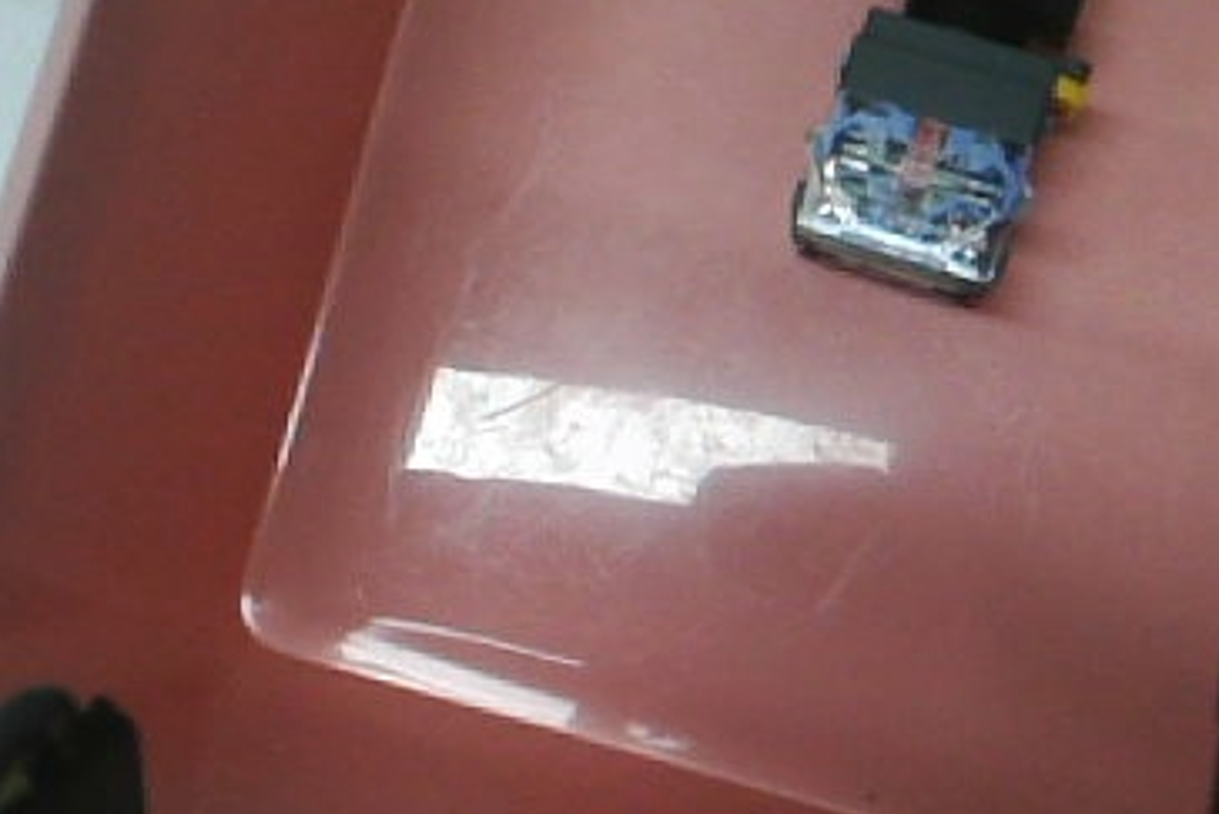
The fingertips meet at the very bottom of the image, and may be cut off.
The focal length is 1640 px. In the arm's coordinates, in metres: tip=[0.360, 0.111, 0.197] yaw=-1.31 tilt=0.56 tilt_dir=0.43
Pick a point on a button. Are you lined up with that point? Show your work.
Button: pixel (966, 48)
Where the gripper would land: (773, 717)
Gap right in the image ≈ 0.036 m
Gap up in the image ≈ 0.107 m
Image right, in the arm's axes = (cos(yaw), sin(yaw)) = (cos(-1.31), sin(-1.31)) = (0.258, -0.966)
Image up, in the arm's axes = (-sin(yaw), cos(yaw)) = (0.966, 0.258)
Move = gap right × image right + gap up × image up = 0.036 × (0.258, -0.966) + 0.107 × (0.966, 0.258) = (0.113, -0.007) m
New position = tip + move = (0.360, 0.111) + (0.113, -0.007) = (0.473, 0.104) m
Distance to move = √(0.113² + (-0.007)²) = 0.113 m
Lined up (within 0.02 m)? 0.113 ≥ 0.02, so no
